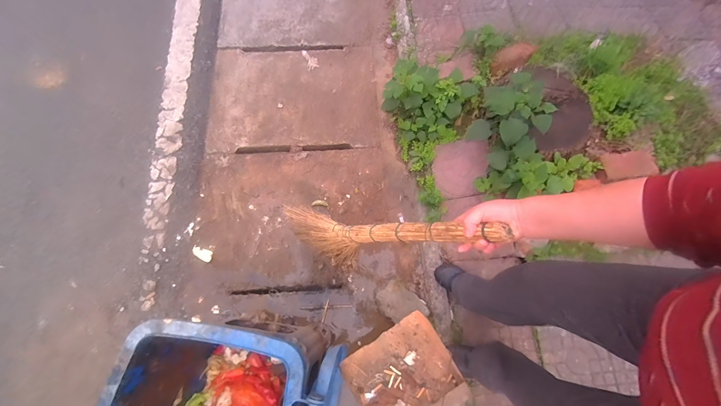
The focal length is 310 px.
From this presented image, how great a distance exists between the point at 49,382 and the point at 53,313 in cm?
22.9

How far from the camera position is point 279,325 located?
42.91 inches

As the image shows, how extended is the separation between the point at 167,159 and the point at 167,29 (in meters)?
0.697

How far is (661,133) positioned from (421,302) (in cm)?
120.6

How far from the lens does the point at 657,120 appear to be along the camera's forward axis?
1253 millimetres

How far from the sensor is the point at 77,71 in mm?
1421

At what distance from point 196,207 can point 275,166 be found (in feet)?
1.151

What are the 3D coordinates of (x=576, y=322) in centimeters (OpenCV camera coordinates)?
(41.4, 23.0, 59.9)

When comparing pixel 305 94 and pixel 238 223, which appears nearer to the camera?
pixel 238 223

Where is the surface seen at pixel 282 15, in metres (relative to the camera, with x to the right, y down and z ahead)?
(-0.389, -0.939, 1.561)

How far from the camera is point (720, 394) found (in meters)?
0.222

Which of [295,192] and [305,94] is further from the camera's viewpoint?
[305,94]

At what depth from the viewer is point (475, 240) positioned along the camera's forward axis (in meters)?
0.543

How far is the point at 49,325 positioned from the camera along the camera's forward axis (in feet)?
3.660

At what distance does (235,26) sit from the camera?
1.552m

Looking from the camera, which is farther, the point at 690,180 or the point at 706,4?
the point at 706,4

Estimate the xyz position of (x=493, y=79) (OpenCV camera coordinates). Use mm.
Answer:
(560, -520, 1312)

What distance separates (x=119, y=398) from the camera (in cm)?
64.9

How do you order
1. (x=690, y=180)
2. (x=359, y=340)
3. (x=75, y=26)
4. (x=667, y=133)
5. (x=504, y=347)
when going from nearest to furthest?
(x=690, y=180) → (x=504, y=347) → (x=359, y=340) → (x=667, y=133) → (x=75, y=26)

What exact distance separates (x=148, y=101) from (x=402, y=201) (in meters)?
1.201

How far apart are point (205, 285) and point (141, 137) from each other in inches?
27.68

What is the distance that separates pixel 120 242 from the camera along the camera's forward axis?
121.5cm

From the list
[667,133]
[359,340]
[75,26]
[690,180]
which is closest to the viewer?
[690,180]
